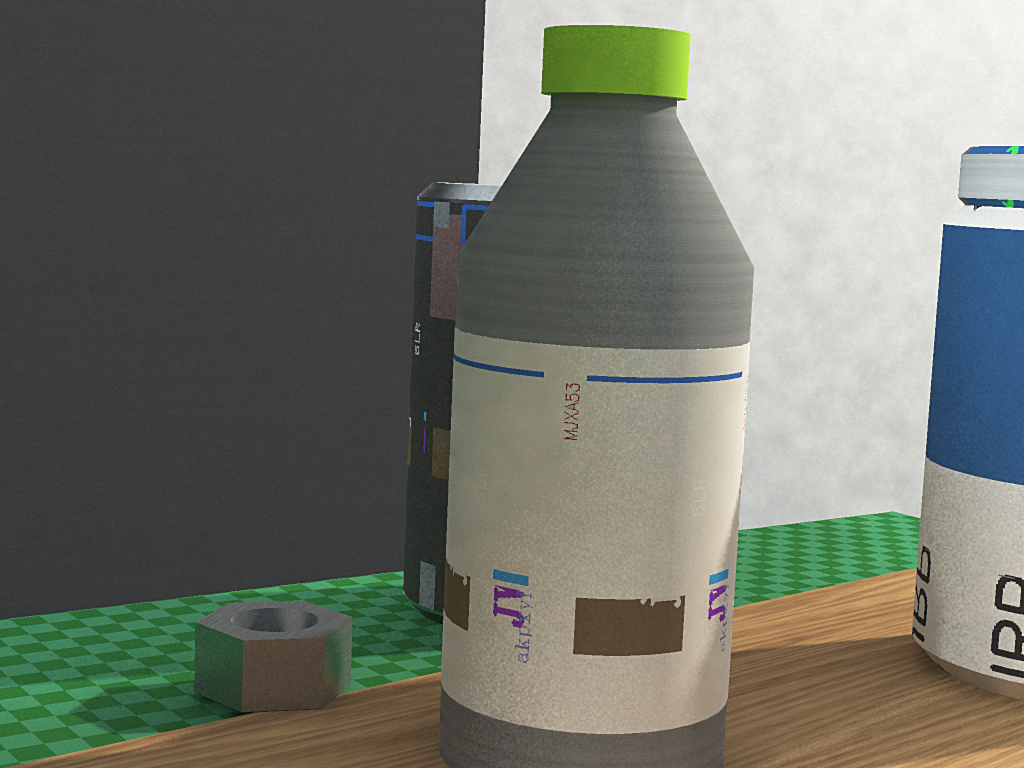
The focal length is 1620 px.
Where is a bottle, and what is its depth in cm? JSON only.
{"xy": [597, 432], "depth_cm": 31.2}
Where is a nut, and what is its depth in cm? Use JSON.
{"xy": [273, 658], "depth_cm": 36.7}
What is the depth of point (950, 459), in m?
0.410
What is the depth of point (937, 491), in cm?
41.6
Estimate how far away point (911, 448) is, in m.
3.188
